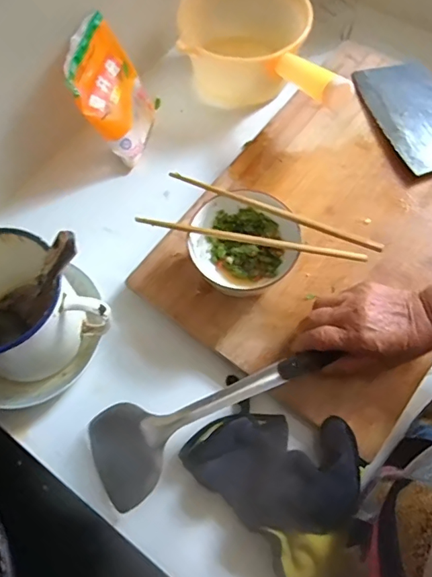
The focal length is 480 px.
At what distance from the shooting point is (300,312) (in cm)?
52.7

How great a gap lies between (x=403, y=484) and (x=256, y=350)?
9.31 inches

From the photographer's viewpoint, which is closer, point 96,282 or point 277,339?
point 277,339

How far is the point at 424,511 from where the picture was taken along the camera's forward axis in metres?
0.261

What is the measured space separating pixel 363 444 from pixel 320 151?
35.9 centimetres

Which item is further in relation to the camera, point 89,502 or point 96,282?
point 96,282

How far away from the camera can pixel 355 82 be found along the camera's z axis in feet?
2.135

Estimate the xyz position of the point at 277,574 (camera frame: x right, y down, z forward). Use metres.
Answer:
(0.058, 0.267, 0.447)

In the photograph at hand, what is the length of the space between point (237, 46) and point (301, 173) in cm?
24.2

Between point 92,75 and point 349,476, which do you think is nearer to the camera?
point 349,476

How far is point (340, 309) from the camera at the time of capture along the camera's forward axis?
460 mm

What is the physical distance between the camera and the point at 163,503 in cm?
47.4

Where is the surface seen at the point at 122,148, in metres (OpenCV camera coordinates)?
(-0.119, -0.179, 0.617)

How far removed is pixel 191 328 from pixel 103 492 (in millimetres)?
188

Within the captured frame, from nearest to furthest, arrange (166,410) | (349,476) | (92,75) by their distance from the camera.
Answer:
1. (349,476)
2. (166,410)
3. (92,75)

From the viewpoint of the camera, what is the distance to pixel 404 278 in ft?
1.782

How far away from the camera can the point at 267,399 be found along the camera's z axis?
0.508 metres

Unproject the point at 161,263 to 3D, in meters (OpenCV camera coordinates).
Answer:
(-0.063, -0.029, 0.555)

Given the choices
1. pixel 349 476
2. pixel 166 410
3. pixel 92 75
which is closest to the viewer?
pixel 349 476

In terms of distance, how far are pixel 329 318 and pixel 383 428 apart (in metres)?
0.125

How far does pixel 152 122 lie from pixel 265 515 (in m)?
0.513

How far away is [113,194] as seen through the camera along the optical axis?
0.626m

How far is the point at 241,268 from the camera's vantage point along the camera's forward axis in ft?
1.750
